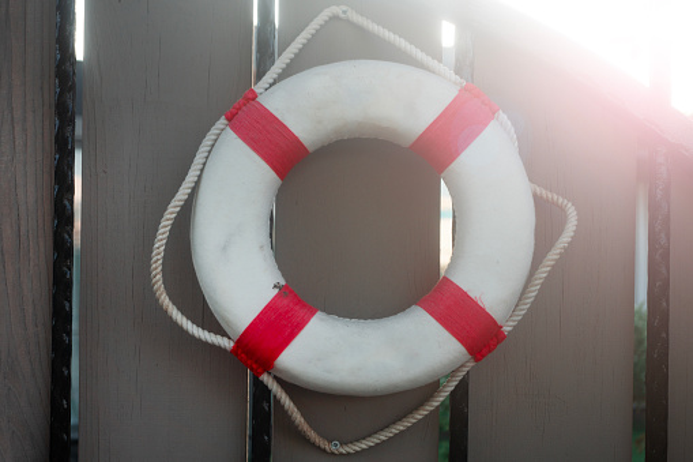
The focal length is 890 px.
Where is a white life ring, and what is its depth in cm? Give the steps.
Pixel: (402, 124)
Opposite edges: (208, 299), (519, 160)
Span in the image = sqrt((519 - 208)**2 + (299 - 160)**2) = 341 px
True span ~ 42.0 cm
Distance from the camera = focal length * true span / span in the image = 890 * 42.0 / 341 = 109.6 cm
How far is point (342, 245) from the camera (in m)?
1.207
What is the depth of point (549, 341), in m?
1.252
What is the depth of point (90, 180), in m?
1.172
